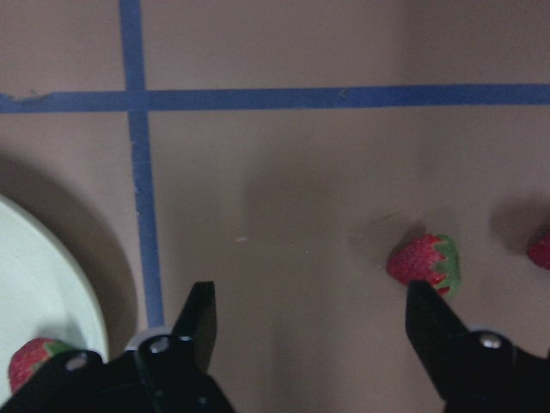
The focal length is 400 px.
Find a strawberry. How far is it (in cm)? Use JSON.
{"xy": [428, 258], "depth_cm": 19.1}
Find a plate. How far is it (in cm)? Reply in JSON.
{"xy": [48, 300], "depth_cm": 21.5}
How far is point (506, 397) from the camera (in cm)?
8.3
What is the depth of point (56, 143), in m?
0.20
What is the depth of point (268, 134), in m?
0.20
